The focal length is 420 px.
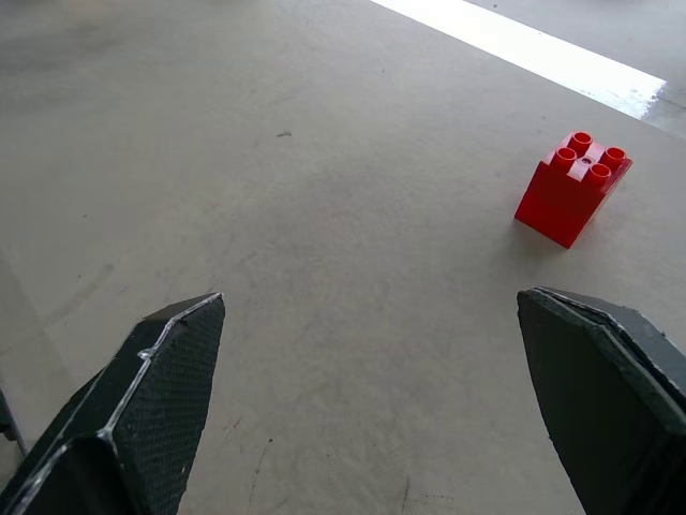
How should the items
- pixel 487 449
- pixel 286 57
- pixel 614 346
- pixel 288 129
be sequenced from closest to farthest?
pixel 614 346, pixel 487 449, pixel 288 129, pixel 286 57

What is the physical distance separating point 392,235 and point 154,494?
151 millimetres

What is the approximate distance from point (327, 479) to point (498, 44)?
30.6 cm

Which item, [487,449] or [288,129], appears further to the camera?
[288,129]

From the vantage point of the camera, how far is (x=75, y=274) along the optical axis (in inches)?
7.40

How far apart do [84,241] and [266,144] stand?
106mm

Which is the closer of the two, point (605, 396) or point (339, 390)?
point (605, 396)

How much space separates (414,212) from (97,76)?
0.239 meters

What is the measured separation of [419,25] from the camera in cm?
32.0

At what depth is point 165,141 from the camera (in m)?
0.242

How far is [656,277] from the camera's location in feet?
0.598

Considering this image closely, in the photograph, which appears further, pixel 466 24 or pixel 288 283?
pixel 466 24

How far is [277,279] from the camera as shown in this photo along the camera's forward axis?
18.4 cm

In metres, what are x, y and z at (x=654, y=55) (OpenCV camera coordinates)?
(0.221, -0.143, 0.291)

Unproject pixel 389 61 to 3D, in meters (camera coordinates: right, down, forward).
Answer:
(0.035, -0.137, 0.290)

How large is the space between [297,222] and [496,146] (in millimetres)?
122

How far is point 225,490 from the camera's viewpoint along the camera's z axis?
0.137 meters

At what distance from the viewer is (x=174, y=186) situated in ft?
0.722

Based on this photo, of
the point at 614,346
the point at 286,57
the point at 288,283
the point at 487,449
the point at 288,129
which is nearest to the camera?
the point at 614,346

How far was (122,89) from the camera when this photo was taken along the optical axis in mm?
274

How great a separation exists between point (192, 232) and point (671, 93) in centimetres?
30.2

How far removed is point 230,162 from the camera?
9.07 inches

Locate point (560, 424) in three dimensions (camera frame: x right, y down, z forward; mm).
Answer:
(43, 32, 80)
